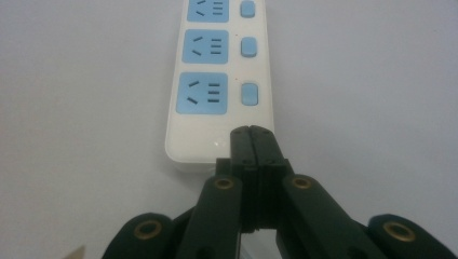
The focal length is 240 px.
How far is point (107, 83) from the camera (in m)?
0.198
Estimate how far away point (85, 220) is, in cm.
15.6
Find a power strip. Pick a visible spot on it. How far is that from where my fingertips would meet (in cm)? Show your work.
Where the fingertips would meet: at (247, 147), depth: about 11.2 cm
Power strip: at (218, 81), depth: about 16.7 cm
Forward = object depth - fingertip depth = 16.7 - 11.2 = 5.5 cm
Right of the fingertips: about -1.6 cm
Down from the fingertips: about -4.3 cm
Straight-line distance = sqrt(forward^2 + right^2 + down^2) = sqrt(5.5^2 + (-1.6)^2 + (-4.3)^2) = 7.2 cm
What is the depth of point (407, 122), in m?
0.192
